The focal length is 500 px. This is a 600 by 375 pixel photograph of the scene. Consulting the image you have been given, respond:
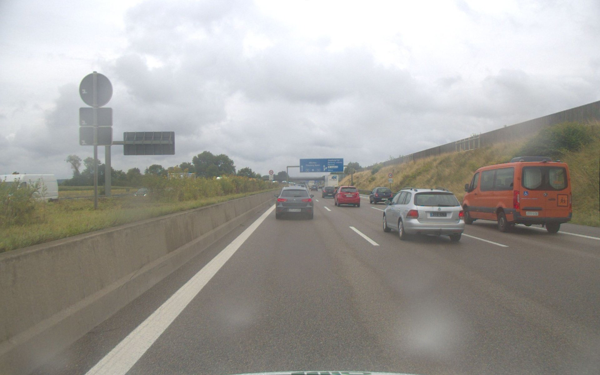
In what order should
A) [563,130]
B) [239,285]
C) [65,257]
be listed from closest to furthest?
[65,257] < [239,285] < [563,130]

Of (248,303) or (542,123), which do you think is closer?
(248,303)

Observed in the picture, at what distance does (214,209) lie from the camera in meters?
14.2

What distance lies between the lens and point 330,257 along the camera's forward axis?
10725 millimetres

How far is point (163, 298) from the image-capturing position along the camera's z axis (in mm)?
6736

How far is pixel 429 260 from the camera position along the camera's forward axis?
34.3ft

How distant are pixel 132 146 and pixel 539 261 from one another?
63.4 meters

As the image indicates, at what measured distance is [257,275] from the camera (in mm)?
8621

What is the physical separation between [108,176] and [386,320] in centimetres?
6622

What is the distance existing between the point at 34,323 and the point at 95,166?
7.92 metres

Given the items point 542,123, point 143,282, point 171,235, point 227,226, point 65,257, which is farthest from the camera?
point 542,123

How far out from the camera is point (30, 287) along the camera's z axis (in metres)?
4.23

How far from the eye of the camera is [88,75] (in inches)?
456

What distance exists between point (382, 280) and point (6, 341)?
5591 mm

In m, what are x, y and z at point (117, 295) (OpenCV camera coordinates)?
(-2.21, 1.25, 5.96)

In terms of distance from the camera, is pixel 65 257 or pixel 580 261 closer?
pixel 65 257

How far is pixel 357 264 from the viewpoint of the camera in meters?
9.86

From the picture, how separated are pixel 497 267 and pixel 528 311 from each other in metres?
3.57

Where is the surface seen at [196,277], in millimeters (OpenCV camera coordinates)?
(-1792, 1471, 8341)

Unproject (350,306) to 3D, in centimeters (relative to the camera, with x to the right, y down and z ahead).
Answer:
(58, 150, 650)

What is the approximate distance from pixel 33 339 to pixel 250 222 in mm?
16188

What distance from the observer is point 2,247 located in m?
4.39

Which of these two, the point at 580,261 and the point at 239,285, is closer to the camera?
the point at 239,285
